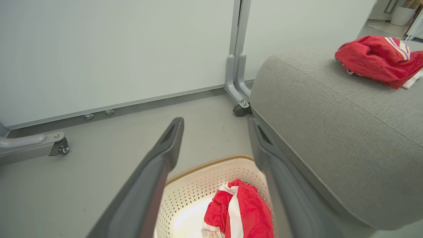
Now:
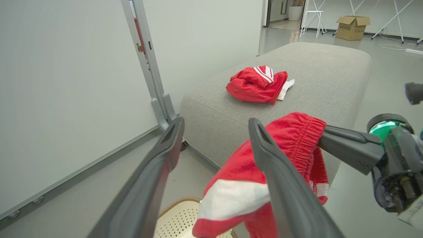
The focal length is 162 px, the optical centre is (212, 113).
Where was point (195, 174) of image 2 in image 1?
[250, 143]
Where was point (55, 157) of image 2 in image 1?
[132, 80]
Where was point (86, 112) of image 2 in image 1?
[170, 46]
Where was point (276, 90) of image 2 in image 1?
[408, 73]
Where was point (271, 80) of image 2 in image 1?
[407, 56]
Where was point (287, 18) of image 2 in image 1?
[389, 20]
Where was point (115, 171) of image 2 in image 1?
[174, 113]
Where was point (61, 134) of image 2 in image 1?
[144, 60]
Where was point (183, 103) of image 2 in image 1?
[267, 63]
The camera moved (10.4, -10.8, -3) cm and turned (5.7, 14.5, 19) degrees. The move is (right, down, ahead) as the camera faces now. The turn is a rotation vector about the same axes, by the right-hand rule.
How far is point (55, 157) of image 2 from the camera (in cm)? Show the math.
In image 1: (132, 80)
Lens distortion: too large to triangulate
Depth by eye ≈ 59.7 cm
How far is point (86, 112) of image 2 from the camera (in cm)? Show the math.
In image 1: (170, 46)
Lens distortion: small
Corrected for the turn = (170, 46) rotated by (-5.7, -14.5, -19) degrees = (105, 83)
Disparity in y = 83 - 112 = -29 px
Pixels from centre = 83 - 113 = -30 px
Depth = (focal length · move down - pixels from centre · move ahead) / disparity = (162 · (-10.8) - (-30) · (-3)) / (-29) = (-1749.6 - 90) / (-29) = -1839.6 / (-29) = 63.4 cm
